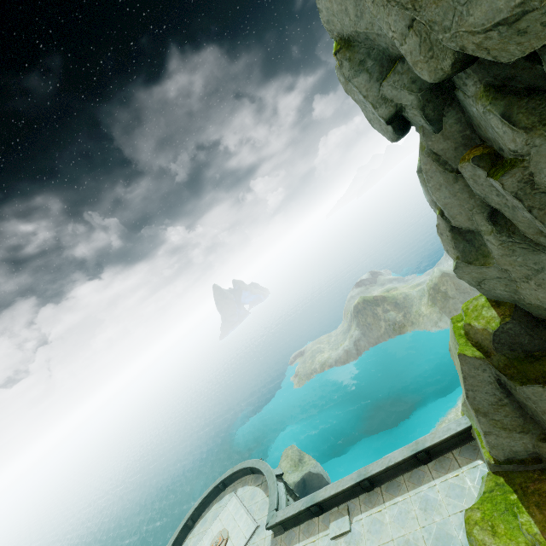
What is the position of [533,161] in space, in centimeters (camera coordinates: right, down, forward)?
(534, -228, 559)

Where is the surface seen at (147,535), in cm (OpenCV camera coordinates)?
(-3166, 6600, 6869)

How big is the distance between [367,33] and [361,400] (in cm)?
4812

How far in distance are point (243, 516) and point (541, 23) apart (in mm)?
28647

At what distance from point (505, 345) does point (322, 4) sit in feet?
44.7

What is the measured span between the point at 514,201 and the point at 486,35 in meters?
4.01

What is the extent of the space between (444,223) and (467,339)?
553 cm

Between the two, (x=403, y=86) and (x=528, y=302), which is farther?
(x=528, y=302)

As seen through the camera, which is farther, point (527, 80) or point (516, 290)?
point (516, 290)

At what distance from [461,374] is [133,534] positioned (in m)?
103

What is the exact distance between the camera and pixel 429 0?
161 inches

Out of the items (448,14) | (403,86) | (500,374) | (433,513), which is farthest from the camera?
(433,513)

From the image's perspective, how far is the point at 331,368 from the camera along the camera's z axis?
53.5m

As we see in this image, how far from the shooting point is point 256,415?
6112 cm

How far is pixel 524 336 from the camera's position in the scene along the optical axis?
1062 centimetres

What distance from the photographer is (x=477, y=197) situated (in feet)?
26.7

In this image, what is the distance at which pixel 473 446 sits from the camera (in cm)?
1402

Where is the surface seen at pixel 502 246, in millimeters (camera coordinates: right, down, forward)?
(7020, -821, 8336)

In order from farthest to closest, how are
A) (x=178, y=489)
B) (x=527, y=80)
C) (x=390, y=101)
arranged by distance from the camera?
(x=178, y=489)
(x=390, y=101)
(x=527, y=80)

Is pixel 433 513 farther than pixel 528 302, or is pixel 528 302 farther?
pixel 433 513

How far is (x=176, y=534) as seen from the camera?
2364 centimetres

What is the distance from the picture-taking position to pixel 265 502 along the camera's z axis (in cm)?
2073

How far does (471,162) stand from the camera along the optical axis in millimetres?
6969
